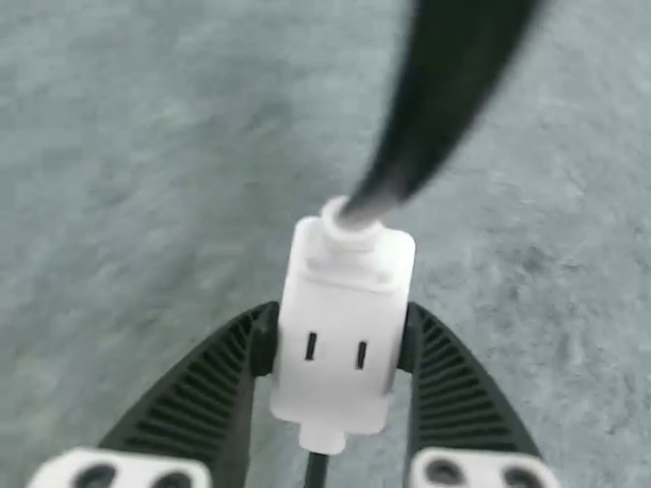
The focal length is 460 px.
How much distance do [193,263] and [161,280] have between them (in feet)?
0.040

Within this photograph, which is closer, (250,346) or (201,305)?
(250,346)

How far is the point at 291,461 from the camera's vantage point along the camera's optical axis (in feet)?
0.523

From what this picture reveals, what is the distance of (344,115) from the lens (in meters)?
0.198

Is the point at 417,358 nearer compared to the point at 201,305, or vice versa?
the point at 417,358

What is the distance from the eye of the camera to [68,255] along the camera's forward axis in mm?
158

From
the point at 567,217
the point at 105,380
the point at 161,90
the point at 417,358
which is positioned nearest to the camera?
the point at 417,358

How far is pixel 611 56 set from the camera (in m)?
0.248

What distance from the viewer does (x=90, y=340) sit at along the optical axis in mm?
153

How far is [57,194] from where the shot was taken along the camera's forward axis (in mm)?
162

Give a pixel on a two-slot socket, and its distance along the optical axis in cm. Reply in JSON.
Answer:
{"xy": [341, 337], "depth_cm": 12.0}

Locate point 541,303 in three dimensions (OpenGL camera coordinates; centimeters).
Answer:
(8.9, -2.5, -19.9)

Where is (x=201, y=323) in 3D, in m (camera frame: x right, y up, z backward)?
(-0.047, -0.028, -0.163)

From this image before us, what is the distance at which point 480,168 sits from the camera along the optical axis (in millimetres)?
209

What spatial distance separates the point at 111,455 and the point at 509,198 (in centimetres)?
18.5

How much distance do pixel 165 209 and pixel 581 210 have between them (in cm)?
18.4

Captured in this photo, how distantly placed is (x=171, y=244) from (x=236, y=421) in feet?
0.308

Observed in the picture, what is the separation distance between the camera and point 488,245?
0.200 metres
